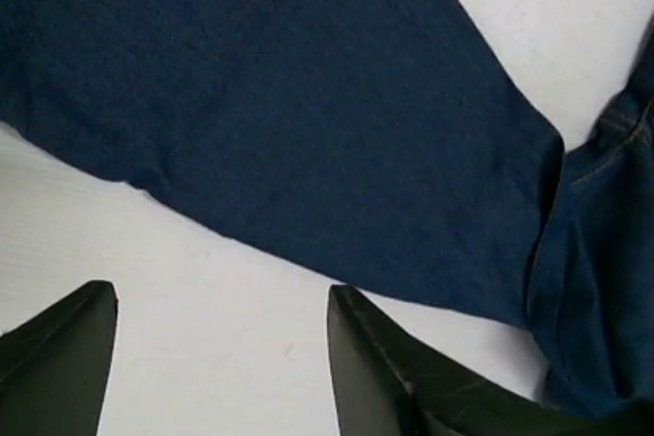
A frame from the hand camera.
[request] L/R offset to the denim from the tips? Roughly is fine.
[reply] Left 13 mm.
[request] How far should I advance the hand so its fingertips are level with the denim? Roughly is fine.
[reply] 158 mm.
